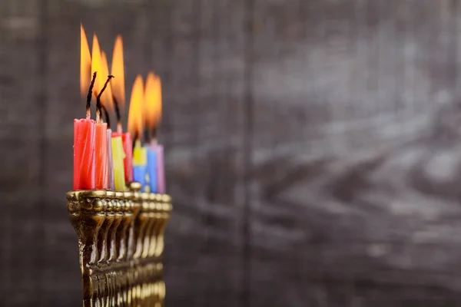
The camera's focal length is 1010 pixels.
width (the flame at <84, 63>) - 0.005 m.
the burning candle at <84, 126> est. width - 0.008 m.
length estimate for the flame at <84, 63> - 0.030 m.
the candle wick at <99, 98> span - 0.019 m.
